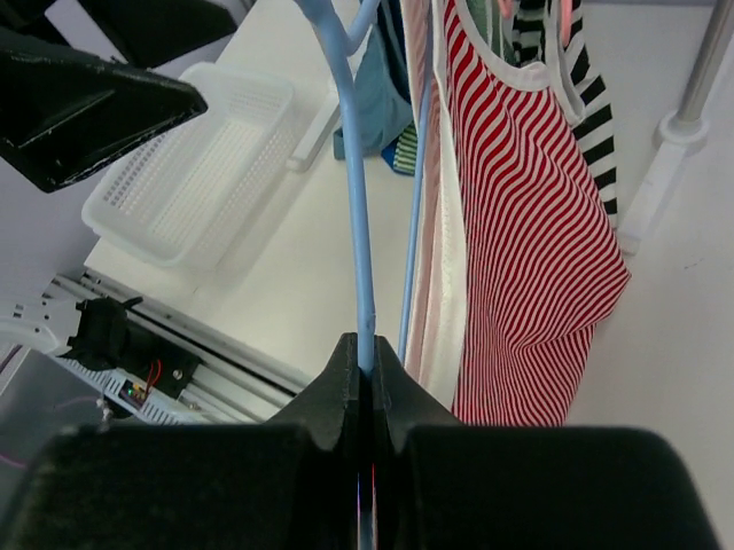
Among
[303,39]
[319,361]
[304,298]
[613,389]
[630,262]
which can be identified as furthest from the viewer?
[303,39]

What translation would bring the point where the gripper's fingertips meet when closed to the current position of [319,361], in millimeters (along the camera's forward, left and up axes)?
(463, 69, -92)

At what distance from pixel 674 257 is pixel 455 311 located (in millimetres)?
472

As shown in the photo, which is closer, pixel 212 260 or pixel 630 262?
pixel 630 262

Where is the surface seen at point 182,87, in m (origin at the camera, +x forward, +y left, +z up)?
(0.205, 0.087, 0.089)

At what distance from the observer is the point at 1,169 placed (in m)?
0.722

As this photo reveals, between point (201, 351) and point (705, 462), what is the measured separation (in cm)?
64.2

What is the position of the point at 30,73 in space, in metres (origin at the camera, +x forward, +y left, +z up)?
(0.187, 0.144, 0.087)

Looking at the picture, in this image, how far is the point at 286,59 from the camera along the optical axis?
34.76 inches

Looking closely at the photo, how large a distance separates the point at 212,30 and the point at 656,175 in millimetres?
526

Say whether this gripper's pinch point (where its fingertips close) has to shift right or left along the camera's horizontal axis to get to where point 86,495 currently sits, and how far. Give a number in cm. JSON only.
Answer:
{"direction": "left", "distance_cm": 1.8}

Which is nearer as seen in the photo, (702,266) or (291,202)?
(702,266)

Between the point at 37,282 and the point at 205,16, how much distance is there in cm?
78.6

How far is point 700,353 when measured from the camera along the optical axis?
0.478m

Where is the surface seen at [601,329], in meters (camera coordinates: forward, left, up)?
(0.517, -0.266, -0.057)

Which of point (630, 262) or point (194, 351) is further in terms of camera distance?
point (194, 351)

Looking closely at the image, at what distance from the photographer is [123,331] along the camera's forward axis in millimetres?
631

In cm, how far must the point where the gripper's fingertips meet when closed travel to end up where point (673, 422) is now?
46.4

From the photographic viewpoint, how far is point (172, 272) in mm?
759

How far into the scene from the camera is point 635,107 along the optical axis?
2.003 ft

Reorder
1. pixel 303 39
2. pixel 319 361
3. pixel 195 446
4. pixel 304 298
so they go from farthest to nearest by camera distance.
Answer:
pixel 303 39 > pixel 304 298 > pixel 319 361 > pixel 195 446

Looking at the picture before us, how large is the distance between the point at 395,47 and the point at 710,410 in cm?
50.7

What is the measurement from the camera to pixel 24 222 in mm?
778

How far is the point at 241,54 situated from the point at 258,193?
1.312ft

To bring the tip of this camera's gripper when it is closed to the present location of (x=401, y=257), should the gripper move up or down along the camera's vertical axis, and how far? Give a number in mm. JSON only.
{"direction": "up", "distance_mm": 51}

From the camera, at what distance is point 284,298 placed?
0.668 m

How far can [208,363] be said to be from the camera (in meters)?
0.668
